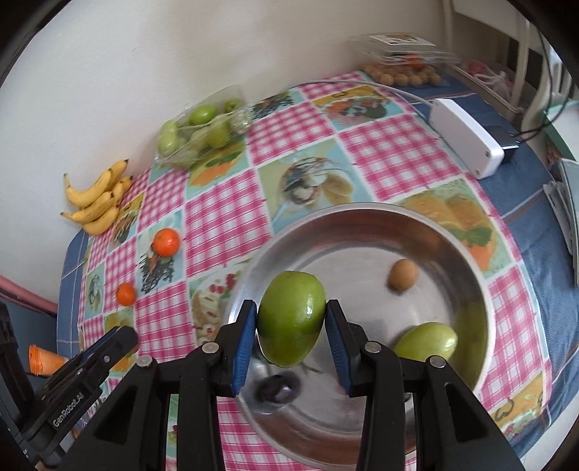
1. Can you tell how far the bowl at column 362, row 246 is from the camera?
20.4 cm
2. distance camera the large green fruit at column 291, row 325
10.3 cm
3. What's the depth to the small brown fruit at column 402, row 273?
16.8 cm
4. Give the depth of the dark fruit at column 275, row 391 relative to the camera.
16.1 cm
5. Is the spot at column 175, row 391 more in the foreground than the spot at column 361, row 70? Answer yes or no.
yes
6. Nearer to camera: the spot at column 402, row 283, or the spot at column 151, row 101?
the spot at column 402, row 283
7. Calculate the distance from the large green fruit at column 291, row 325 to the spot at column 261, row 383.
11.9 cm
8. Depth of the spot at column 364, row 405 from the viewer?
15.2 cm
